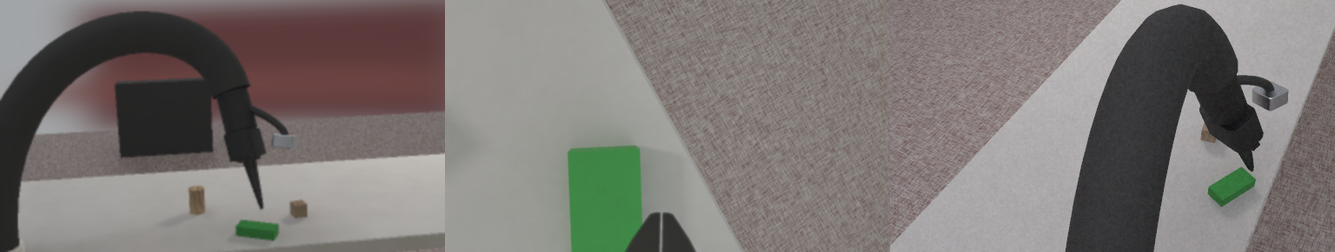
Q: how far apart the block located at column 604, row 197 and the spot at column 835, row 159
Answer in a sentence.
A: The Euclidean distance from the block located at column 604, row 197 to the spot at column 835, row 159 measures 109.6 cm.
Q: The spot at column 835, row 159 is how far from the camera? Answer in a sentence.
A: The spot at column 835, row 159 appears at a camera distance of 105.0 cm.
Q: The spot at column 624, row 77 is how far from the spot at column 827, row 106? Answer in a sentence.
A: The spot at column 827, row 106 and the spot at column 624, row 77 sit about 104.2 cm from each other.
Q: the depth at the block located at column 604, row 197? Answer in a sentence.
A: From the lens, the block located at column 604, row 197 is about 14.7 cm away.
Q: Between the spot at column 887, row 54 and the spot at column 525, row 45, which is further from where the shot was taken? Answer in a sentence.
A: Of the spot at column 525, row 45 and the spot at column 887, row 54, the more remote from the camera is the spot at column 887, row 54.
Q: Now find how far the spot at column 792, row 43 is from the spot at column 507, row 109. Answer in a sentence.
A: Measured point to point, the spot at column 507, row 109 and the spot at column 792, row 43 are 101.6 cm apart.
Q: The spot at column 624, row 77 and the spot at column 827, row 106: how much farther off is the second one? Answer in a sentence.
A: Taking the spot at column 624, row 77 as the reference, the spot at column 827, row 106 is farther away by 87.1 cm.
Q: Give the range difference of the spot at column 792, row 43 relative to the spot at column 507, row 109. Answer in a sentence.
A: Taking the spot at column 507, row 109 as the reference, the spot at column 792, row 43 is farther away by 84.7 cm.
